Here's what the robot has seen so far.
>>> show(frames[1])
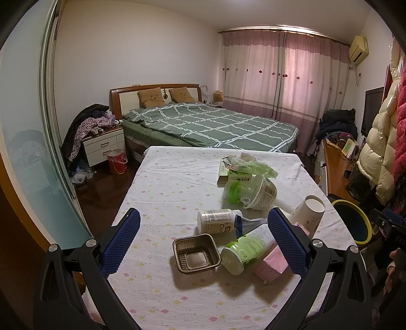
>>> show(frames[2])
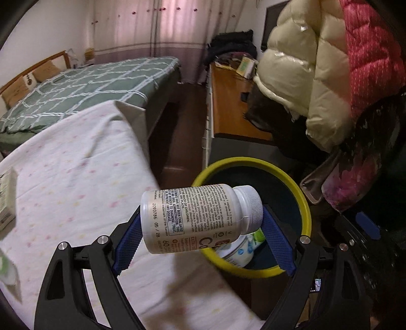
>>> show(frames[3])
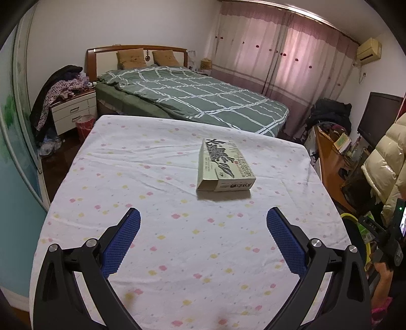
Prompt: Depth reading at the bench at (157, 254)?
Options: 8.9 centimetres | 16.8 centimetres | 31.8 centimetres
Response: 16.8 centimetres

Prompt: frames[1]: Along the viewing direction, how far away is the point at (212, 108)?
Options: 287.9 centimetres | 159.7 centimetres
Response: 287.9 centimetres

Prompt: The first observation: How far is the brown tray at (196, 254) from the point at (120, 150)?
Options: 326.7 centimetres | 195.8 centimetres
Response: 195.8 centimetres

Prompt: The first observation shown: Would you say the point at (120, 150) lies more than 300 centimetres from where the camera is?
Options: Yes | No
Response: No

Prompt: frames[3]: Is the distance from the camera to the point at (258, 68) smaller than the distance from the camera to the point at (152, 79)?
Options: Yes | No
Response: No

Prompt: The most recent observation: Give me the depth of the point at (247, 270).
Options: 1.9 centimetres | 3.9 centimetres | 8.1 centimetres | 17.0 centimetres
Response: 17.0 centimetres

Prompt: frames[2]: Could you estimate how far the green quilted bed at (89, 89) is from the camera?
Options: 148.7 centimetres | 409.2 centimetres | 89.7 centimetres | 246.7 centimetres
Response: 89.7 centimetres

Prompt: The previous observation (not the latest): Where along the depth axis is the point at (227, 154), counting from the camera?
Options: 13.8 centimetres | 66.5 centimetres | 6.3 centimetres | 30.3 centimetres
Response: 66.5 centimetres

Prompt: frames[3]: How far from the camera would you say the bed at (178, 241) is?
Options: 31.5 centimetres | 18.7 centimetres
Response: 18.7 centimetres

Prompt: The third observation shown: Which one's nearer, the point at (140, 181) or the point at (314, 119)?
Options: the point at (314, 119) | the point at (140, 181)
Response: the point at (140, 181)

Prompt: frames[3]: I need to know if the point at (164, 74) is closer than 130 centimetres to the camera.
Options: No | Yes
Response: No

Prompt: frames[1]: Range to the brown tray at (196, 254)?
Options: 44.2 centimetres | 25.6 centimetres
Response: 25.6 centimetres

